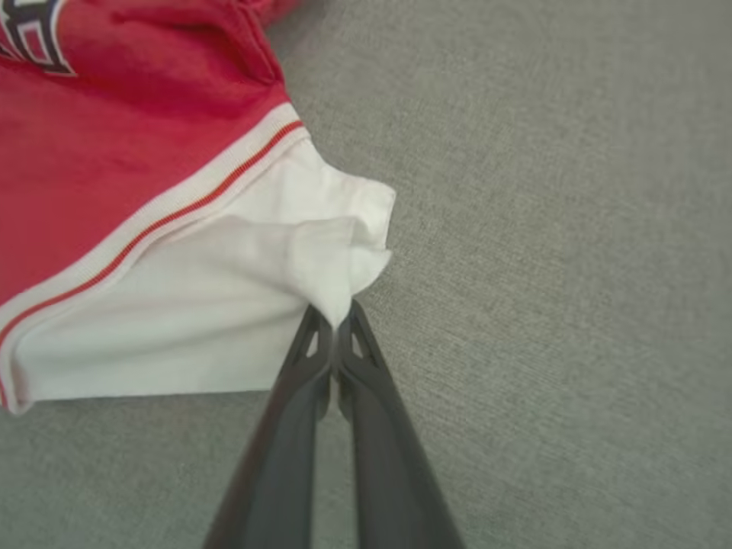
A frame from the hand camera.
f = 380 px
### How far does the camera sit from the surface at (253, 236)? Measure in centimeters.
12.5 cm

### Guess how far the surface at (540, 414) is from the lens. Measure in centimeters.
15.3 cm

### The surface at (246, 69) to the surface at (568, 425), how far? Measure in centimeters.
18.8 cm

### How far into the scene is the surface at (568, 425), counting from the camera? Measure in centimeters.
15.4 cm

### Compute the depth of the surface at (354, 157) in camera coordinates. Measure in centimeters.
16.1 cm

